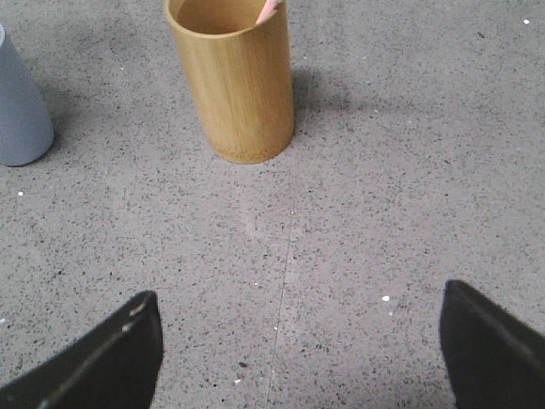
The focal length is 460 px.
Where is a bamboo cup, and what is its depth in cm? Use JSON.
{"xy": [235, 58], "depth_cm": 29.4}
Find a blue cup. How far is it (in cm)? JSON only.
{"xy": [25, 124], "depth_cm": 37.1}
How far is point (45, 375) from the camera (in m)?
0.08
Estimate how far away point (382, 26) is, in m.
0.49
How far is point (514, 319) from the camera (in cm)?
9.4
